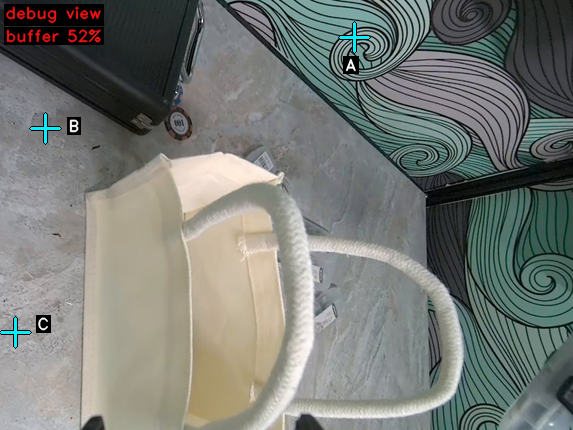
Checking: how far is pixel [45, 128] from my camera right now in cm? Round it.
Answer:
Approximately 29 centimeters.
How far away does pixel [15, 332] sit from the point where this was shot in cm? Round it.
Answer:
Approximately 25 centimeters.
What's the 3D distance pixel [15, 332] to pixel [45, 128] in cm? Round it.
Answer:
Approximately 18 centimeters.
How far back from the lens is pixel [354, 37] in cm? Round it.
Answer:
Approximately 65 centimeters.
